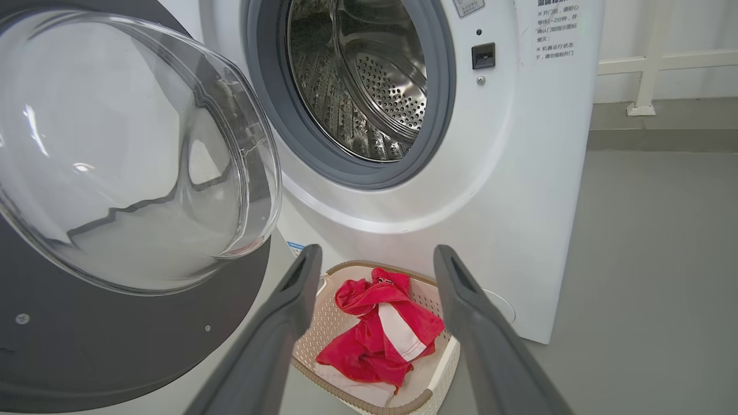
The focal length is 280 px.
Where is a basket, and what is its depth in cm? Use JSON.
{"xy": [323, 328], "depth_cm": 55.3}
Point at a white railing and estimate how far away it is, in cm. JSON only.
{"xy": [651, 63], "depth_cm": 76.7}
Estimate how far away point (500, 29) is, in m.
0.257
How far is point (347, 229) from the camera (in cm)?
54.4
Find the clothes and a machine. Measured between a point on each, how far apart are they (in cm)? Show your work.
Clothes: at (375, 335), depth ≈ 45.2 cm
Machine: at (518, 201), depth ≈ 33.3 cm
Gap across the image ≈ 27.0 cm
Depth gap = 45.2 - 33.3 = 11.9 cm
Distance = sqrt(gap across the image^2 + depth gap^2) = sqrt(27.0^2 + 11.9^2) = 29.5 cm
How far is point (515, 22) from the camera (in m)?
0.242
